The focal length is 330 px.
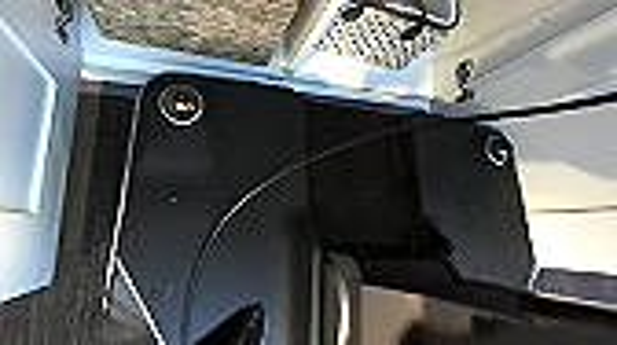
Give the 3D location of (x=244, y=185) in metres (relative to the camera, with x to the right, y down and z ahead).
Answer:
(-0.077, 0.005, 0.424)

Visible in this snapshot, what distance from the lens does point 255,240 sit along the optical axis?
409 mm

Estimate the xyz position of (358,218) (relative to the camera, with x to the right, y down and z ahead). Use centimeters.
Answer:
(8.2, 5.6, 50.0)

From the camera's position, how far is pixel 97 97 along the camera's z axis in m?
0.639

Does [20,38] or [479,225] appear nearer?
[20,38]

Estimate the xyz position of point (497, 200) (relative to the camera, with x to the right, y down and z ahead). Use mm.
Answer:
(340, 32, 575)

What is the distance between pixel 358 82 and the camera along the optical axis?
0.755 meters

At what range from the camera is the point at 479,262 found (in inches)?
20.64

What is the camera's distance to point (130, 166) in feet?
1.256

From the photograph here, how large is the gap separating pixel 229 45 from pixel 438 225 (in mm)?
477

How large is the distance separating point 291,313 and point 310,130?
0.277m

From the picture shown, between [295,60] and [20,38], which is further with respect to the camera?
[295,60]

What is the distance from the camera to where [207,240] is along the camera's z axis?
0.389 meters

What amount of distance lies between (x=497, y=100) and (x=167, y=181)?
65.0 cm

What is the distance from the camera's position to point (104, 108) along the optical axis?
64.1 cm

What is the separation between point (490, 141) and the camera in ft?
1.950

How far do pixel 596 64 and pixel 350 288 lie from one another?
0.536 meters

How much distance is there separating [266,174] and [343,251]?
0.467 feet

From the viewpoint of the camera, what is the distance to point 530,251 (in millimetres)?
572

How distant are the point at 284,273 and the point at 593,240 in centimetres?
53.8
